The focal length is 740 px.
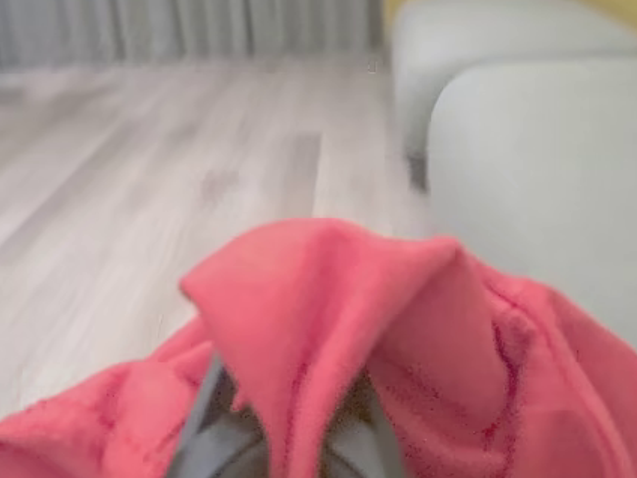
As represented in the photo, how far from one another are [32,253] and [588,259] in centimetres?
128.6

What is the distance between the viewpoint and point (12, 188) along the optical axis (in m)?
2.04

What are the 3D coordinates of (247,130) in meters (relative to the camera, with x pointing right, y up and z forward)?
(-0.238, 0.360, 2.438)

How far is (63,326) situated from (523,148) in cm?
86.6

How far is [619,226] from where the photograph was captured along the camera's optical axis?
771 mm

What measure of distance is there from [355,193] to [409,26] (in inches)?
22.23

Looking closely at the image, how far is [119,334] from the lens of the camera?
129.9 cm

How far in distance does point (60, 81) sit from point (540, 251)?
296.7cm

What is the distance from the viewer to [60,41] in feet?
11.94

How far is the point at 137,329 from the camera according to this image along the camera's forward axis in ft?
4.31

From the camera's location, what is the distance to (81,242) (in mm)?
1684

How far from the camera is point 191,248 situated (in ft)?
5.30

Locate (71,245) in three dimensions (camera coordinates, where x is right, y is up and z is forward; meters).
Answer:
(-0.571, -0.016, 1.671)

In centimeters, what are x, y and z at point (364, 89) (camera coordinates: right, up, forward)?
(17.2, 57.1, 283.8)

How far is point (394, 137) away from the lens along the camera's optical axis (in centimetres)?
228.0

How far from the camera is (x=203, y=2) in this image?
3569 mm
